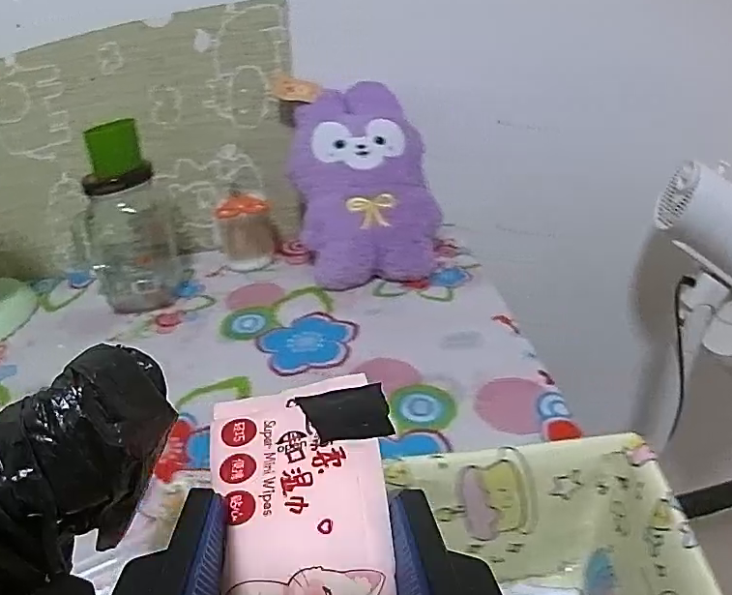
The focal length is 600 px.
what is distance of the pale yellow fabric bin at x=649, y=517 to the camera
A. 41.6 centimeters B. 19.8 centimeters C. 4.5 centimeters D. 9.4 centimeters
B. 19.8 centimeters
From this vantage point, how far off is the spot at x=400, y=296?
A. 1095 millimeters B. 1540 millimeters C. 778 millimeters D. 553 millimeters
D. 553 millimeters
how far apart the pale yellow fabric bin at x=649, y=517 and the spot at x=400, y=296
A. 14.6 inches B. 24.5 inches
A. 14.6 inches
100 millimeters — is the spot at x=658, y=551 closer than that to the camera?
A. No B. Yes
A. No
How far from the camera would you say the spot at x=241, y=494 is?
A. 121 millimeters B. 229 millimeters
A. 121 millimeters
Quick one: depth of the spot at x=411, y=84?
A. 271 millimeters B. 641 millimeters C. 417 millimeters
B. 641 millimeters
